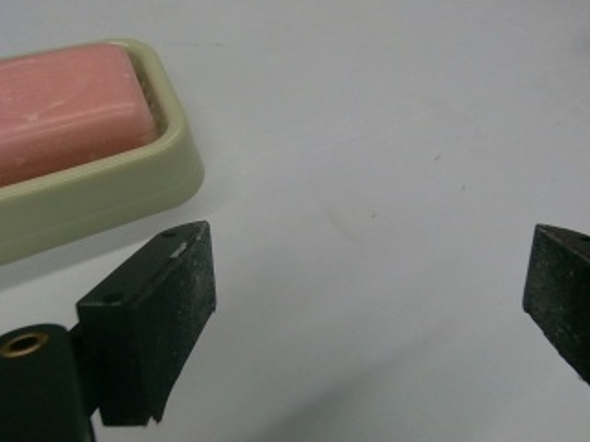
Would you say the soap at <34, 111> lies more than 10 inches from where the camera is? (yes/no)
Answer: No.
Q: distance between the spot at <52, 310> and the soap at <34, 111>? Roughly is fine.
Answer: 3 inches.
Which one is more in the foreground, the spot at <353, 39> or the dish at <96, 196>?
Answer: The dish at <96, 196>.
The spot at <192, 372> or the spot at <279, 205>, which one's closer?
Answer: The spot at <192, 372>.
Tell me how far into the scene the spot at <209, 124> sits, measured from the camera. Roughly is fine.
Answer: 9 inches.
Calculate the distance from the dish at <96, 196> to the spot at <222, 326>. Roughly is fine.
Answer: 3 inches.
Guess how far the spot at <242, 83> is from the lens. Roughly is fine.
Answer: 9 inches.
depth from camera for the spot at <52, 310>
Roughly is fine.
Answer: 6 inches.
